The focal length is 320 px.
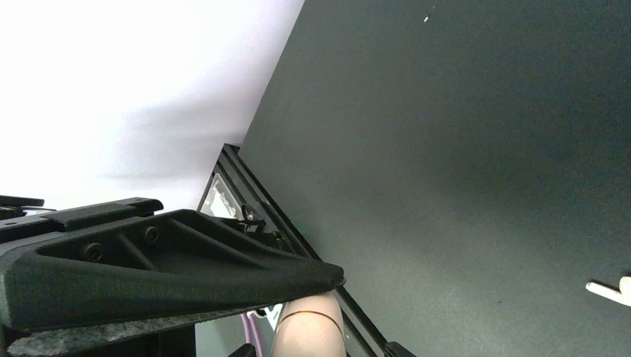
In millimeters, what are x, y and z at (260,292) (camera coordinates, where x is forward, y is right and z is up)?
(105, -17, -37)

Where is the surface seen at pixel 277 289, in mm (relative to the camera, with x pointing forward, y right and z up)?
(107, -12, -37)

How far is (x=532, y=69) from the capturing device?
0.268m

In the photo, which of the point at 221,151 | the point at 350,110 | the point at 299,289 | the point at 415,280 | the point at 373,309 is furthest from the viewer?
the point at 221,151

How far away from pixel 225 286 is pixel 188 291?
0.036ft

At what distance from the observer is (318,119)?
47.2cm

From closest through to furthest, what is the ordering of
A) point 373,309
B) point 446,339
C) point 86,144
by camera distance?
point 446,339 → point 373,309 → point 86,144

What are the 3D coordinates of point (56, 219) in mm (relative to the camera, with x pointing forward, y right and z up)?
(119, -96, -15)

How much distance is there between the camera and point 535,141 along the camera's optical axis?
0.257m

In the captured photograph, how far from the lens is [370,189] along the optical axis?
37.7 cm

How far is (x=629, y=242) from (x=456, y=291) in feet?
0.406

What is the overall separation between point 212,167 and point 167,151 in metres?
0.104

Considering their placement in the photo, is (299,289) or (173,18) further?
(173,18)

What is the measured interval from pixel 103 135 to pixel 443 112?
0.565 m

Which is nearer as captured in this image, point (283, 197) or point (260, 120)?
point (283, 197)

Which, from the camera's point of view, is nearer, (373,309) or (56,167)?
(373,309)

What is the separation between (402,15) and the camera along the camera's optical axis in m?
0.384

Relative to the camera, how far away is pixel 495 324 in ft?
0.840

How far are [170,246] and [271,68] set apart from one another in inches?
22.70

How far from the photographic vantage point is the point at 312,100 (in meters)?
0.490

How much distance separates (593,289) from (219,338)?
54.7 centimetres

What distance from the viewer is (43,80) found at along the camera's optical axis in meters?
0.488

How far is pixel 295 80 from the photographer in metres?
0.535
